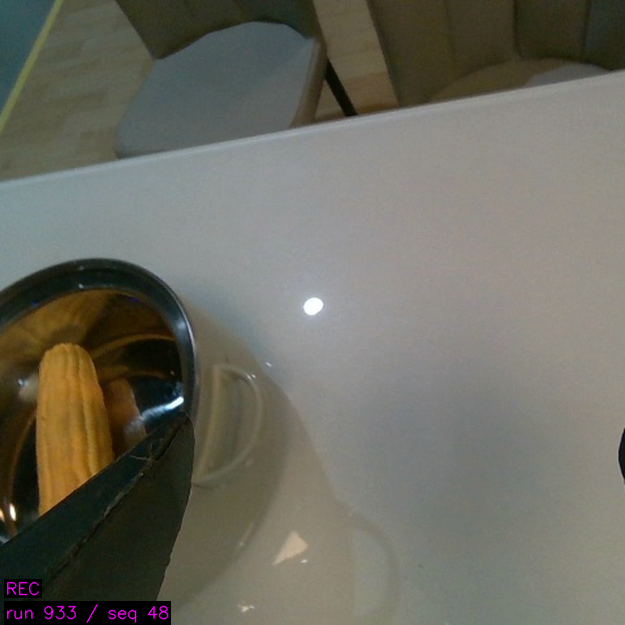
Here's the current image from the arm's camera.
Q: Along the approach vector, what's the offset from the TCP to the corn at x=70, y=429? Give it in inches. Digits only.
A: 7.9
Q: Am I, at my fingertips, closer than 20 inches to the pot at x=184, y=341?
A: yes
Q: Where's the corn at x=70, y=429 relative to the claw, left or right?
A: left
